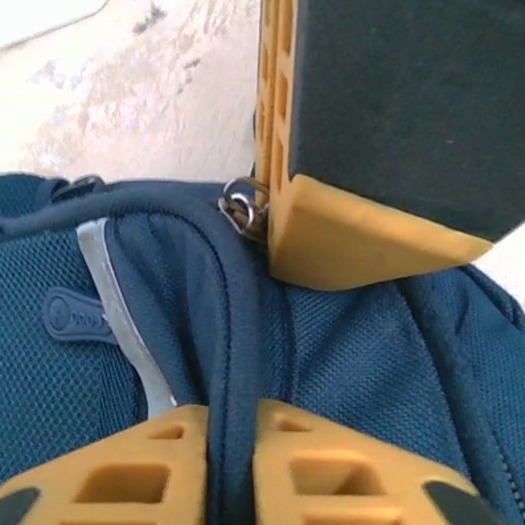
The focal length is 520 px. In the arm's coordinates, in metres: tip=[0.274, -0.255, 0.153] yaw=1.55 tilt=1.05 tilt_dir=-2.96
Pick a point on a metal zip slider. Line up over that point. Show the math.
Metal zip slider: at (246, 216)
Where the gripper would land: (226, 424)
Offset right in the image ~ 0.006 m
Offset up in the image ~ 0.041 m
Image right, in the arm's axes = (cos(yaw), sin(yaw)) = (cos(1.55), sin(1.55)) = (0.021, 1.000)
Image up, in the arm's axes = (-sin(yaw), cos(yaw)) = (-1.000, 0.021)
Move = offset right * image right + offset up * image up = 0.006 * (0.021, 1.000) + 0.041 * (-1.000, 0.021) = (-0.041, 0.007) m
Goal = tip + move = (0.274, -0.255) + (-0.041, 0.007) = (0.233, -0.248) m
Length of the move = sqrt((-0.041)**2 + 0.007**2) = 0.042 m
Already lined up (within 0.02 m)? 0.042 >= 0.02, so no
